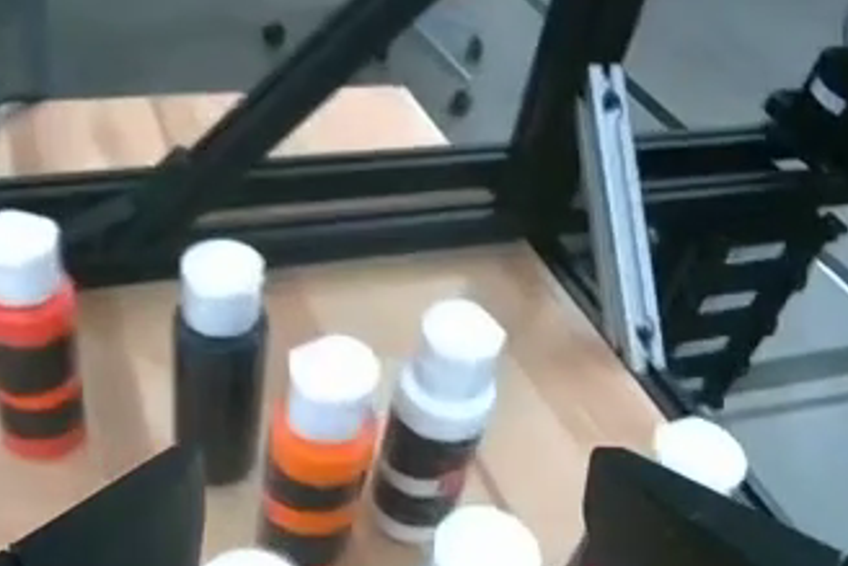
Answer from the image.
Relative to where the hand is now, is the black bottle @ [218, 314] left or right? left
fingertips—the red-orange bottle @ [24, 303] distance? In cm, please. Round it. ~21 centimeters
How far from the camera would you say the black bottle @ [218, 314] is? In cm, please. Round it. ~28 centimeters
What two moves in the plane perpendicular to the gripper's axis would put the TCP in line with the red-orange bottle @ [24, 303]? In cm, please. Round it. 12 centimeters left, then 3 centimeters down
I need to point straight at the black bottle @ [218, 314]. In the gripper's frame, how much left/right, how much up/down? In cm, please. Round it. 5 centimeters left, then 3 centimeters down
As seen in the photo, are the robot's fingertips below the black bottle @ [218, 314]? yes
